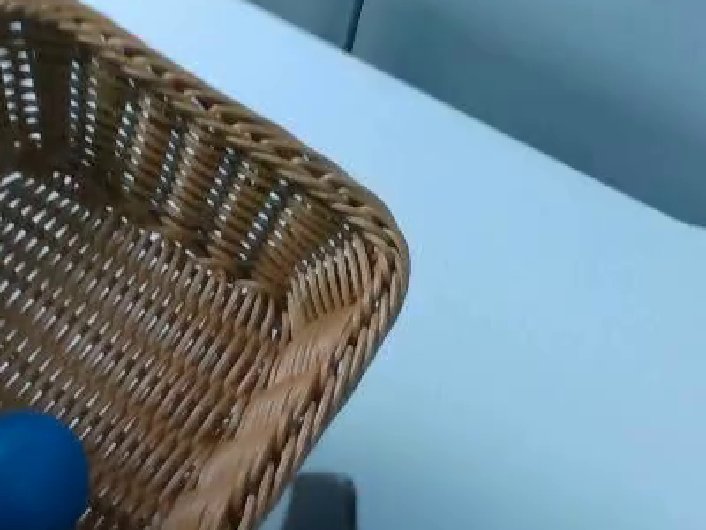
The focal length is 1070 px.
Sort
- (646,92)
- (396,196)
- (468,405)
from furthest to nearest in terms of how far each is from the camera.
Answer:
(646,92) > (396,196) > (468,405)

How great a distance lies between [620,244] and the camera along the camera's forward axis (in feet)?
1.903

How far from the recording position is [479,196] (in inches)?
22.83

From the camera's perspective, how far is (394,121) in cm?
59.8

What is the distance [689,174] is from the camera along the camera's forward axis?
66.2 cm

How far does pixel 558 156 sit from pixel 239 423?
1.164 ft

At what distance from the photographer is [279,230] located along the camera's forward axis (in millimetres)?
428

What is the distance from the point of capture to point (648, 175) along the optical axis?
676 millimetres

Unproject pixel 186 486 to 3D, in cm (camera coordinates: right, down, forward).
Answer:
(-6.4, 8.5, 41.0)

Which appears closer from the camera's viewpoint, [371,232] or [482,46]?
[371,232]

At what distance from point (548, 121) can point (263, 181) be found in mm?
319

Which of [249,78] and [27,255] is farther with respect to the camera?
[249,78]

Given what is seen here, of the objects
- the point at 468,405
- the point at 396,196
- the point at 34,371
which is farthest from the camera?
the point at 396,196

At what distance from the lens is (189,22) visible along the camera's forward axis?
2.000 ft

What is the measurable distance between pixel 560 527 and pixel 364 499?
88 millimetres

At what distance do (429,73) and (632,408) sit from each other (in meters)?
0.271

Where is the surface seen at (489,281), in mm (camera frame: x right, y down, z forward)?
(69, 9, 551)

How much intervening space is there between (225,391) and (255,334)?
0.030m

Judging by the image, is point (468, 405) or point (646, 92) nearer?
point (468, 405)

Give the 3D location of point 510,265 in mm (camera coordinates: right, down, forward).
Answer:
(81, 0, 560)

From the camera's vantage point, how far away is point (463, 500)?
1.587 feet

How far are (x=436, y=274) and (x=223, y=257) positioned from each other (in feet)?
0.427

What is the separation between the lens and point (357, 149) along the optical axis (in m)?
0.582
